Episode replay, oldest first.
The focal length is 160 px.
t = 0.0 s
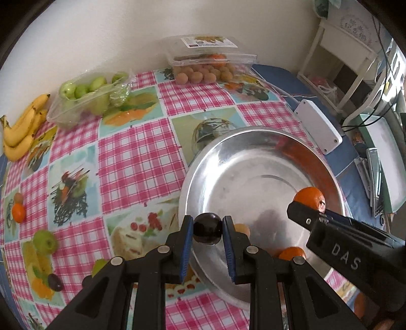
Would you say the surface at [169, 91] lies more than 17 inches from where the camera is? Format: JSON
{"estimate": false}
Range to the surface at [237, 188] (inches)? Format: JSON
{"estimate_in": 7.6}
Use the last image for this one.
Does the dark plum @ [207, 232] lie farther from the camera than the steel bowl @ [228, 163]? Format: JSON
{"estimate": false}
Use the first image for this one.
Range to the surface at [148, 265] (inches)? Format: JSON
{"estimate_in": 2.4}
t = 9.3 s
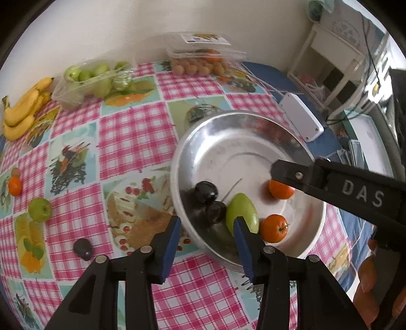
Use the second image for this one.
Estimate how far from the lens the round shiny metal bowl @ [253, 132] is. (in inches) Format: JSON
{"estimate_in": 9.6}
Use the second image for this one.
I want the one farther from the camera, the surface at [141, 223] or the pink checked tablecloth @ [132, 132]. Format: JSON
{"estimate": "pink checked tablecloth @ [132, 132]"}
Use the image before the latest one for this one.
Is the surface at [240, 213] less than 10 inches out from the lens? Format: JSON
{"estimate": true}
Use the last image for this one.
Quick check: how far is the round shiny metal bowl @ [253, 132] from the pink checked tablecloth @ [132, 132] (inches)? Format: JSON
{"estimate_in": 7.7}
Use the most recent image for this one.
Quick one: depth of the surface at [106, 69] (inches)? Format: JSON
{"estimate_in": 9.3}
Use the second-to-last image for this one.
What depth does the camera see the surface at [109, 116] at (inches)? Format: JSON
{"estimate_in": 8.9}
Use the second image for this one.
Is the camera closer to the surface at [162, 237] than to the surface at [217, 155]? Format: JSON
{"estimate": true}
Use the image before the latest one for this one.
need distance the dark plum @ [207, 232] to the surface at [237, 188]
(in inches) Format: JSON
{"estimate_in": 3.8}
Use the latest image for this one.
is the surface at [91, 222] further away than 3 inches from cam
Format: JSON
{"estimate": true}
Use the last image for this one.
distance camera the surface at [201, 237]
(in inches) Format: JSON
{"estimate_in": 5.7}
